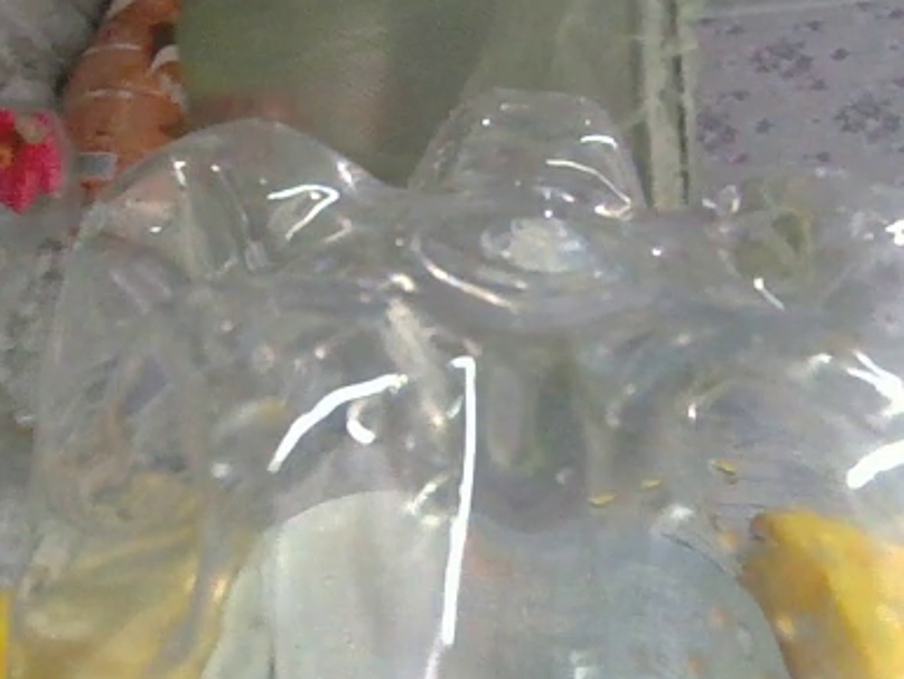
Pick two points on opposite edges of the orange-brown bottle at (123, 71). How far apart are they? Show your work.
Physical size ≈ 4.8 cm
Endpoints: (74, 73), (179, 70)
Size in the image = √((179 - 74)² + (73 - 70)²) = 105 px
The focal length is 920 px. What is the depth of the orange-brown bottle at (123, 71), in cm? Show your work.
Depth = focal length × physical size / size in the image = 920 × 4.8 / 105 = 42.1 cm
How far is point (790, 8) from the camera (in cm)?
78.9
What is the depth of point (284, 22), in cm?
48.4
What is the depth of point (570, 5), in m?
0.395
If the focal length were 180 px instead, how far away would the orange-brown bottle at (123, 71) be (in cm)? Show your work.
Depth = focal length × physical size / size in the image = 180 × 4.8 / 105 = 8.2 cm
